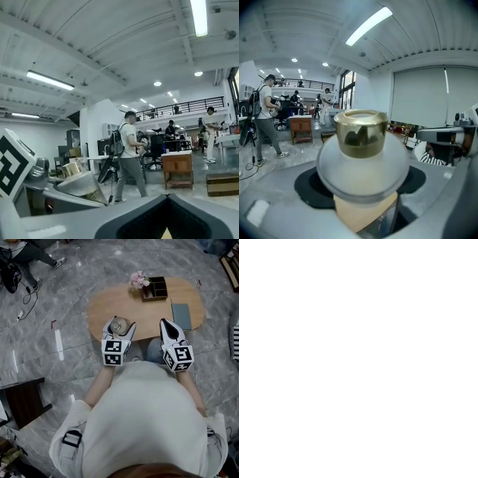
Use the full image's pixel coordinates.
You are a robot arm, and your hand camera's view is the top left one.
Work out how far the point at (111,71) is from the camera's viewpoint. Use a full sentence. -> The camera sees the point at (111,71) at a depth of 9.3 ft.
Along the viewing direction, how far away is the point at (234,61)? Use a full sentence. -> The camera is separated from the point at (234,61) by 5.0 ft.
What depth would a depth sensor at the camera report for the point at (164,152)? Use a full sentence. -> In this image, the depth of the point at (164,152) is roughly 7.0 ft.
How far into the scene is the point at (172,160), counting from the camera? Use a full sentence. -> The distance between the lens and the point at (172,160) is 6.1 ft.
